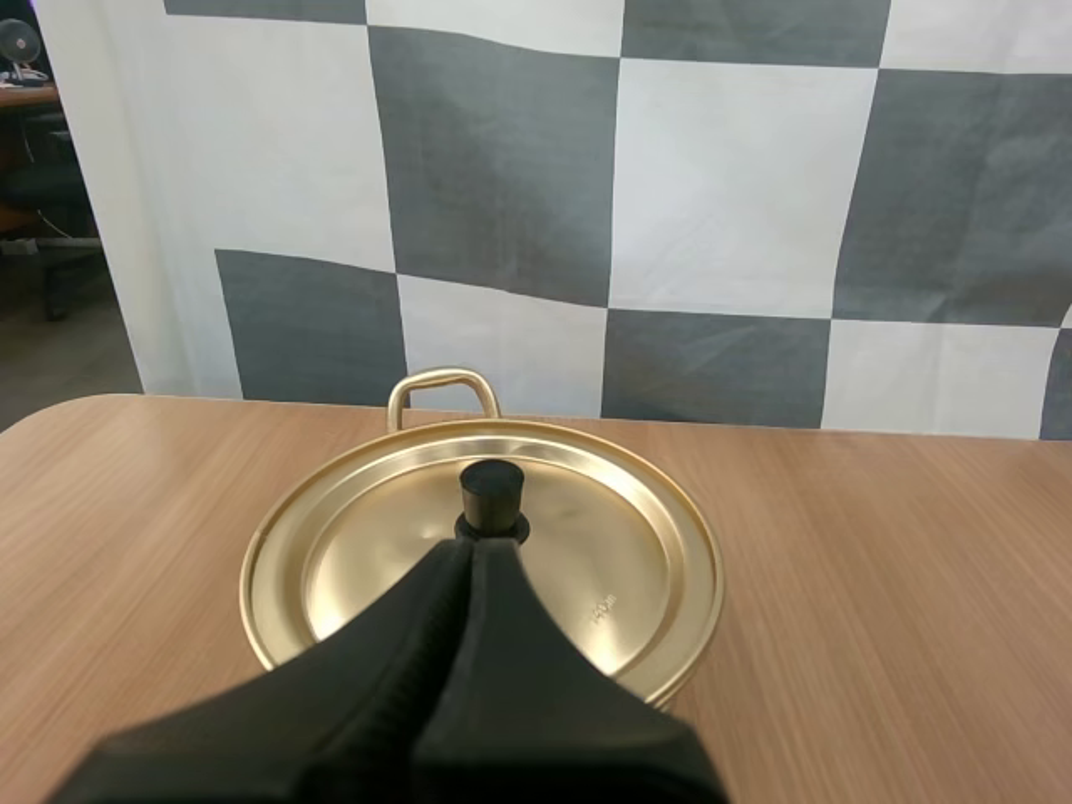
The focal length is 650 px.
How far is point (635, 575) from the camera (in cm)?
23.8
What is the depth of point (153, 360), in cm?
54.3
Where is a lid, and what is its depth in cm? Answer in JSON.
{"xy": [603, 578], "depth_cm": 23.7}
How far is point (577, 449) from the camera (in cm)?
30.2
